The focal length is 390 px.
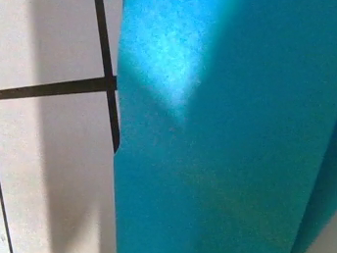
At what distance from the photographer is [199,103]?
8.2cm

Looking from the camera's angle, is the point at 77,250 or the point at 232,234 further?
the point at 77,250

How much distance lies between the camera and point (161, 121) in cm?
9.2

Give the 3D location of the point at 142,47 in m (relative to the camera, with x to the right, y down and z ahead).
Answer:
(-0.006, -0.018, 0.092)

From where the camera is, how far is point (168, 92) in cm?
8.8

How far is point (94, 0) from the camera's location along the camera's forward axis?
0.348 ft

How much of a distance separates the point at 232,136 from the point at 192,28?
0.078ft

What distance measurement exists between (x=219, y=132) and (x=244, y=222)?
19 millimetres

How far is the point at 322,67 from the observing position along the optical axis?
6.2 cm

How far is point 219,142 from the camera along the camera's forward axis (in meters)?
0.080

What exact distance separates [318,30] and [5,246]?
185mm

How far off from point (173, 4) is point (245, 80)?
0.024 metres

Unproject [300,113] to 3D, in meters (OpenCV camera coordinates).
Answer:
(0.023, -0.002, 0.066)

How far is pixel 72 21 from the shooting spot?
116 mm

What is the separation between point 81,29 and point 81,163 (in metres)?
0.041

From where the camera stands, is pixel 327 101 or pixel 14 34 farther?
pixel 14 34

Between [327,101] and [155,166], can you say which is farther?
[155,166]

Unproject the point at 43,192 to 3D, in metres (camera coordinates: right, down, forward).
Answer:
(-0.048, 0.026, 0.150)

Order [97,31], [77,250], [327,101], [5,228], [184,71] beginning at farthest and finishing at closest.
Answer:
[5,228] > [77,250] > [97,31] > [184,71] > [327,101]

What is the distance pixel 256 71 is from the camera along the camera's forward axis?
0.071 meters

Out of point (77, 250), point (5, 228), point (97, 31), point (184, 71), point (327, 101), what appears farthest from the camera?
point (5, 228)

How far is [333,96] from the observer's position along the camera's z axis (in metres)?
0.062
